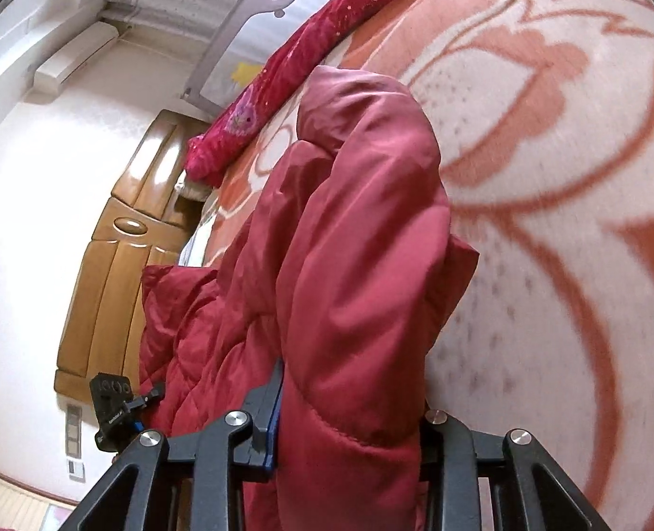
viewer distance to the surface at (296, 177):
12.1 centimetres
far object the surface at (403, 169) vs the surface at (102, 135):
The surface at (102, 135)
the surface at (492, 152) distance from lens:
21.2 centimetres
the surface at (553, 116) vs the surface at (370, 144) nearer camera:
The surface at (370, 144)
